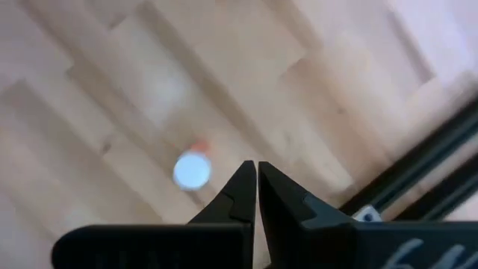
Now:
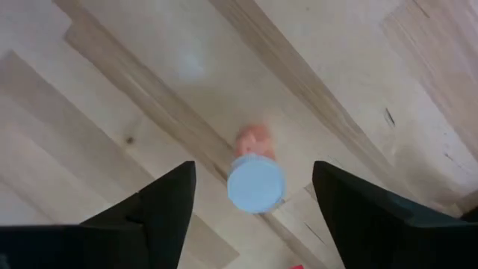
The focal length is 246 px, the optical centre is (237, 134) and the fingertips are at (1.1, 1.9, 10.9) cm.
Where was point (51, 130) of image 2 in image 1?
[42, 139]
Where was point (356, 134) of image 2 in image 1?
[267, 149]
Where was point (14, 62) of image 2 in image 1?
[23, 87]
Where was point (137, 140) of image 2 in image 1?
[112, 147]
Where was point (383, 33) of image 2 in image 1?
[283, 83]
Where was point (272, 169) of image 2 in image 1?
[206, 165]
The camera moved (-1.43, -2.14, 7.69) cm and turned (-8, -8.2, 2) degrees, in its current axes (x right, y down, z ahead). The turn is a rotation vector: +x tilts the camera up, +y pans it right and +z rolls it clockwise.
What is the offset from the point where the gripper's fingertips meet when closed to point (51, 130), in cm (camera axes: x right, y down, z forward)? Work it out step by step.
Match in image 1: (42, 139)
Lens distortion: small
Without the rotation = (42, 139) rotated by (8, 8.2, -2) degrees = (93, 111)
Shift in x = 93 - 51 = 42 px
Pixels from centre = 93 - 237 = -144 px
Depth = (focal length × move right - pixels from centre × move ahead) / shift = (246 × (-1.43) - (-144) × 7.69) / 42 = (-351.78 - (-1107.36)) / 42 = 755.58 / 42 = 18.0 cm
Right of the camera ≈ -13.8 cm
Down from the camera ≈ -0.3 cm
From the fingertips = (right, down, depth) - fingertips = (-13.8, -0.3, 18.0) - (1.1, 1.9, 10.9) = (-14.9, -2.2, 7.1) cm
Between the fingers? no
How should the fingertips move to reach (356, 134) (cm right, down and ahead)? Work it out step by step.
Match in image 1: (267, 149)
Lens distortion: small
Without the rotation = (267, 149) rotated by (8, 8.2, -2) degrees = (304, 113)
Shift in x = 304 - 356 = -52 px
Pixels from centre = 304 - 237 = 67 px
Depth = (focal length × move right - pixels from centre × move ahead) / shift = (246 × (-1.43) - 67 × 7.69) / (-52) = (-351.78 - 515.23) / (-52) = -867.01 / (-52) = 16.7 cm
Right of the camera = (x - centre x) × depth / focal length = (356 - 237) × 16.7 / 246 = 8.1 cm
Down from the camera = (y - centre y) × depth / focal length = (134 - 134) × 16.7 / 246 = 0.0 cm
From the fingertips = (right, down, depth) - fingertips = (8.1, 0.0, 16.7) - (1.1, 1.9, 10.9) = (7.0, -1.9, 5.8) cm
Between the fingers? no
